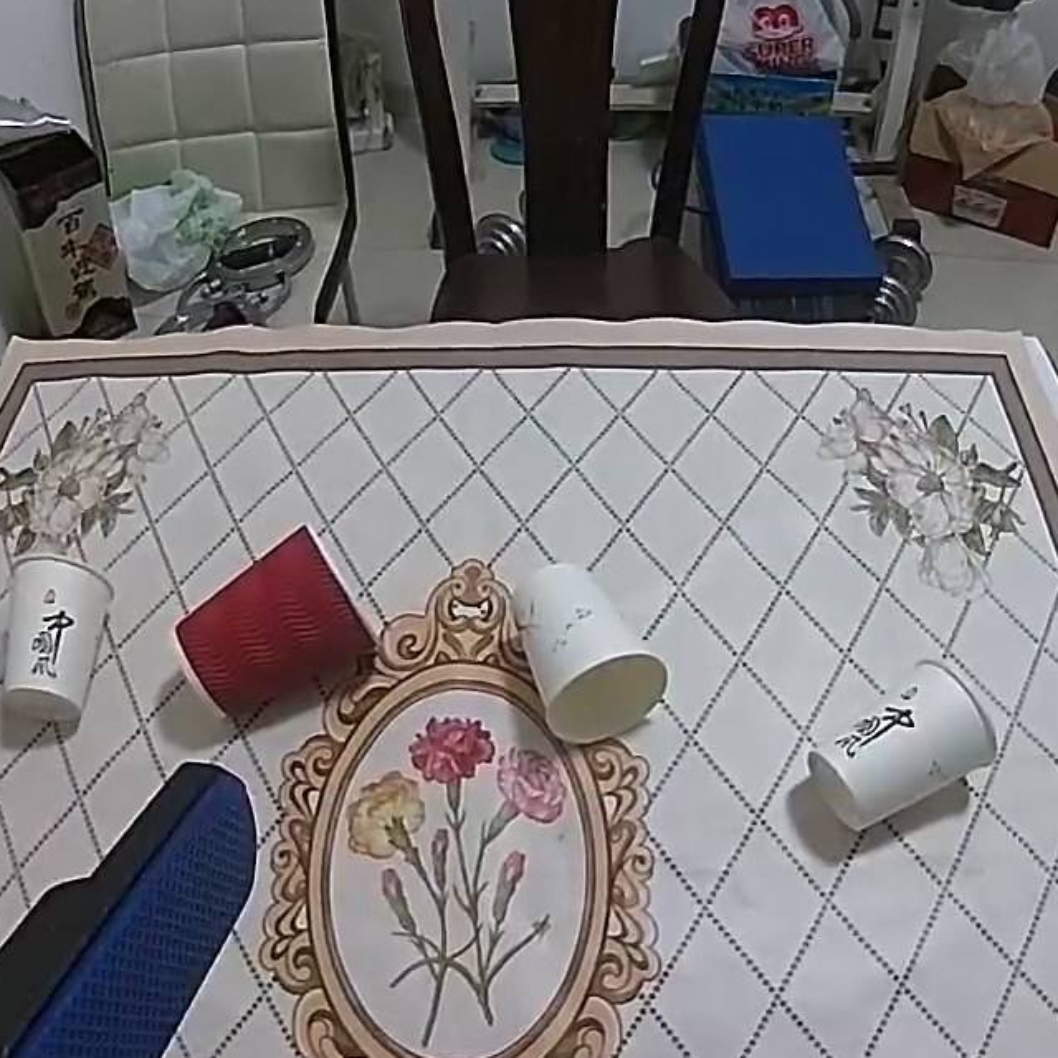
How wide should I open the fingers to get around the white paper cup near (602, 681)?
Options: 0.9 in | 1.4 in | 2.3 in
2.3 in
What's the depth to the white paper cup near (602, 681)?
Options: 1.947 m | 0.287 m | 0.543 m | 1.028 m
0.543 m
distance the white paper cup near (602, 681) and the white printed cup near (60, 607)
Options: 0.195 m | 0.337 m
0.337 m
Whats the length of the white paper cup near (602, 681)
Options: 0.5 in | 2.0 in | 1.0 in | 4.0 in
4.0 in
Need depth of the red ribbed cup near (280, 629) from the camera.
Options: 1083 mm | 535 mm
535 mm
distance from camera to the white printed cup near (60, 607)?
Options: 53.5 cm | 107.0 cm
53.5 cm
